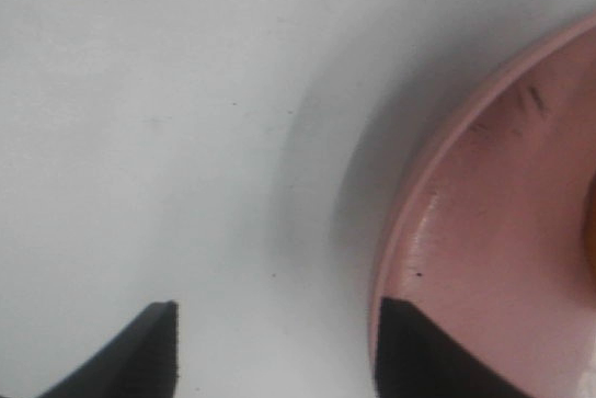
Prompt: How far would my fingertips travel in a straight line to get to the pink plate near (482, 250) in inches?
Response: I estimate 3.8 inches.

